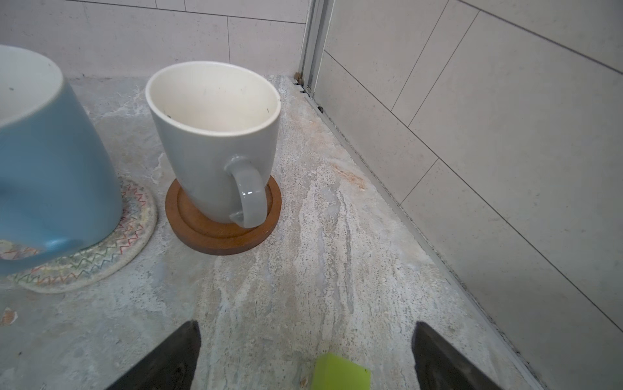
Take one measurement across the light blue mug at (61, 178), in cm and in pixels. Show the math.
Physical size ≈ 10.5 cm
Edge pixels: (61, 71), (61, 255)
Size in pixels = 255 − 71 = 184 px
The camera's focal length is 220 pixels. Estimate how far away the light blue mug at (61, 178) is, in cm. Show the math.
Distance = focal length × physical size / size in pixels = 220 × 10.5 / 184 = 12.6 cm
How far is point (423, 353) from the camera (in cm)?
8.4
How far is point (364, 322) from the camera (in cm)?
18.6
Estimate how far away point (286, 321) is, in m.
0.17
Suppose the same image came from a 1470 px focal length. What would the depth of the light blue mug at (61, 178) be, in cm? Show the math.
Distance = focal length × physical size / size in pixels = 1470 × 10.5 / 184 = 83.9 cm
